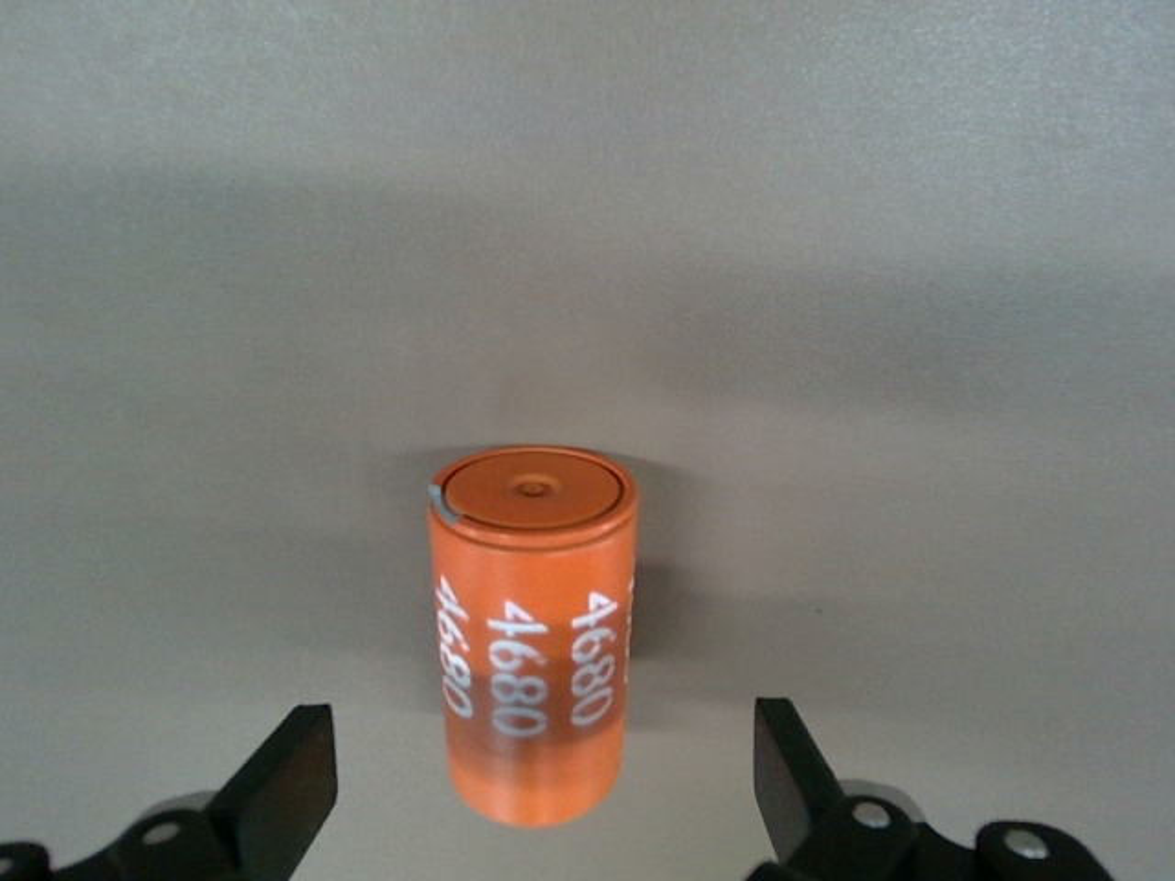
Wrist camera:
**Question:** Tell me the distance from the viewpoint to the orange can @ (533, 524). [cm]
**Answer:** Approximately 14.3 cm.

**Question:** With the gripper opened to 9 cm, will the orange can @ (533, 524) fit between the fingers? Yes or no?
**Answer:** yes

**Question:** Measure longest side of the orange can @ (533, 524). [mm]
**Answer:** My estimate is 87 mm.

